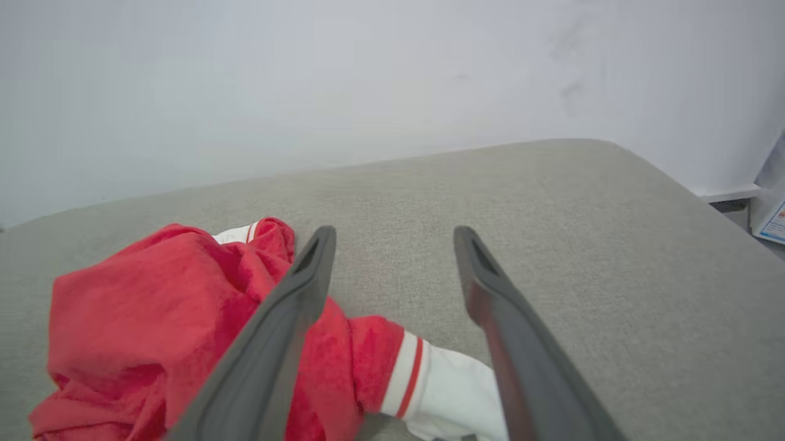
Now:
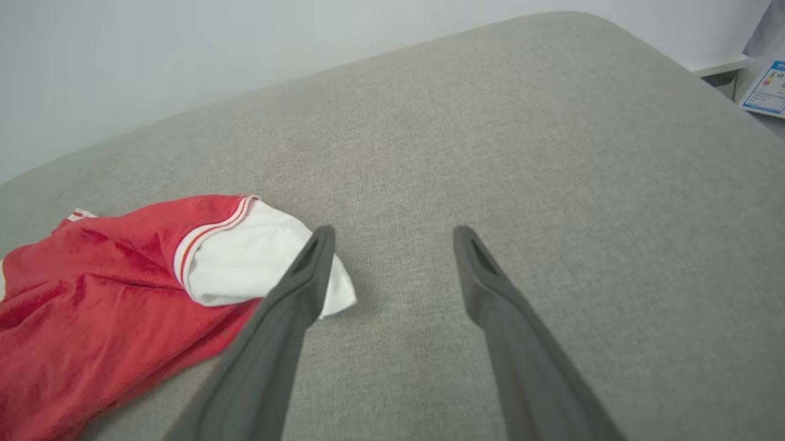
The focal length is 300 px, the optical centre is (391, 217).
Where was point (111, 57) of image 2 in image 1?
[165, 123]
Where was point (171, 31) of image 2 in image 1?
[226, 110]
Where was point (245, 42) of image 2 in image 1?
[290, 128]
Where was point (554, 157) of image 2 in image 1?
[599, 295]
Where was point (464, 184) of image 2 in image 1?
hidden
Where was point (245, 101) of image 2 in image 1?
[284, 184]
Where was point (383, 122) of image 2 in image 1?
[421, 231]
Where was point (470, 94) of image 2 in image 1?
[507, 213]
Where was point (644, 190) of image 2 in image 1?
[698, 347]
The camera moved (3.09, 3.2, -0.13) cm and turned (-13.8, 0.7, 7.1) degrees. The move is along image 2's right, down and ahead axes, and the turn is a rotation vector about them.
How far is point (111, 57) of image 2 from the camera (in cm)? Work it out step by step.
In image 1: (165, 123)
Lens distortion: too large to triangulate
Depth ~ 52.2 cm
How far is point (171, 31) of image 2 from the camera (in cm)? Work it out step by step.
In image 1: (226, 110)
Lens distortion: too large to triangulate
Depth ~ 50.5 cm
